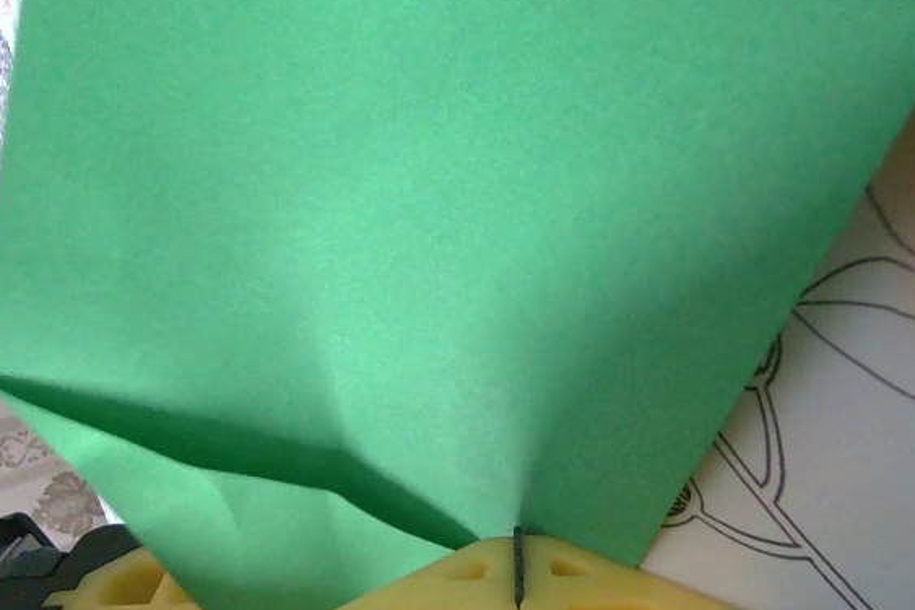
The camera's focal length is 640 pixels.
* **left-right and up-down from the gripper axis to the green paper @ <403, 246>:** 1.4 cm left, then 4.8 cm up
